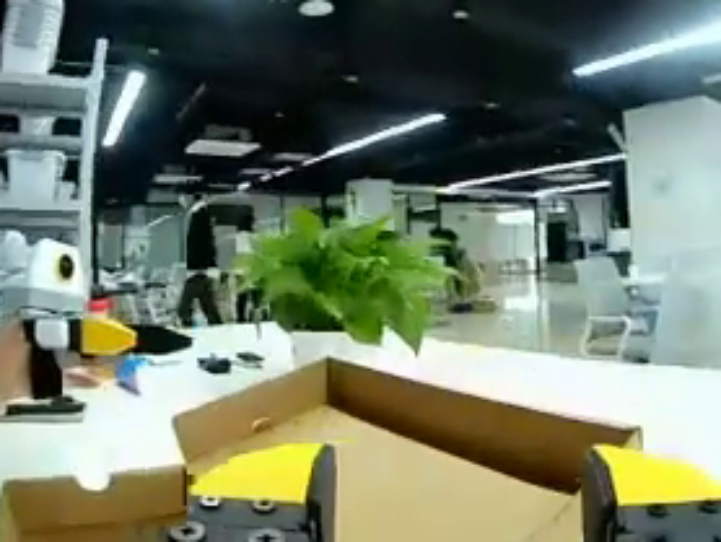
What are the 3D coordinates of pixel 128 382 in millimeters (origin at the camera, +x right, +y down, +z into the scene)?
(-452, 223, 979)

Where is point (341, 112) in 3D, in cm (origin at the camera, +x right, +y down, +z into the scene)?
(-21.3, -157.2, 531.4)

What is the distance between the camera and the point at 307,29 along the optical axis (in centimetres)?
362.5

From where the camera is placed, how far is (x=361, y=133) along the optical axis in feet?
17.734

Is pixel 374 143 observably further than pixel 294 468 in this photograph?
Yes

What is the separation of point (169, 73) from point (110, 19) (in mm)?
1005

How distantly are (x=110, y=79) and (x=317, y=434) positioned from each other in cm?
473.1

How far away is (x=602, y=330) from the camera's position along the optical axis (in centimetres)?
289.8

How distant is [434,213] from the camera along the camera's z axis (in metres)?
5.271

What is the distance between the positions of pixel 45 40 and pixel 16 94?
30.1 centimetres

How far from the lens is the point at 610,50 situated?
3.658 meters

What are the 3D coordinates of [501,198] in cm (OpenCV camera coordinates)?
(137.0, -69.8, 514.6)

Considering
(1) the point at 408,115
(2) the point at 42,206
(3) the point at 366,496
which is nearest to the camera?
(3) the point at 366,496

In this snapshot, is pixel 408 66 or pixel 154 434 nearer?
pixel 154 434

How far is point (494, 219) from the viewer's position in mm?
5176

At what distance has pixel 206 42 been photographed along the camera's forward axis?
3.758m

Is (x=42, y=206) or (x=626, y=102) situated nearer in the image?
(x=42, y=206)

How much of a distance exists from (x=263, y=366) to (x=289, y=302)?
438 millimetres

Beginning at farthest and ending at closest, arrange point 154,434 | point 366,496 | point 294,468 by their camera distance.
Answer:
point 154,434, point 366,496, point 294,468

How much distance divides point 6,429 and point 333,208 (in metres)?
5.129

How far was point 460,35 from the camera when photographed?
3635 millimetres

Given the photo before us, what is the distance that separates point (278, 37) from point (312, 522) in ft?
13.429

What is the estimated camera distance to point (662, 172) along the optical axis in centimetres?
456.5
